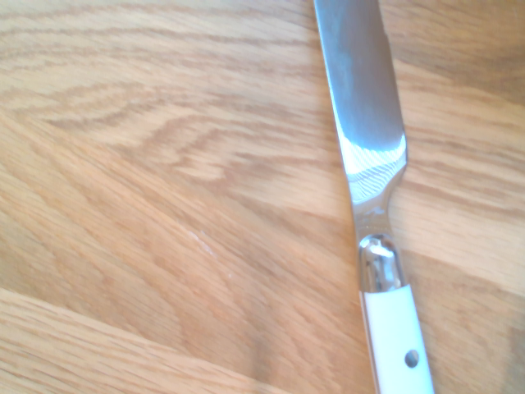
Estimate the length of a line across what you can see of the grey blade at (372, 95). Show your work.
Actual size ≈ 1.9 cm
Edge pixels: (332, 102), (396, 91)
Size in the image = √((396 − 332)² + (102 − 91)²) = 65 px
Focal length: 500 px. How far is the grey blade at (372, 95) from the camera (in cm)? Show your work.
Distance from the camera = focal length × actual size ÷ size in the image = 500 × 1.9 ÷ 65 = 14.6 cm
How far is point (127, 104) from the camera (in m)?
0.155
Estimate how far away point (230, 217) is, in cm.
15.8
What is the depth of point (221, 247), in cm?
15.9
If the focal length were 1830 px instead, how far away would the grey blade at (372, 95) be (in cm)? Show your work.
Distance from the camera = focal length × actual size ÷ size in the image = 1830 × 1.9 ÷ 65 = 53.5 cm
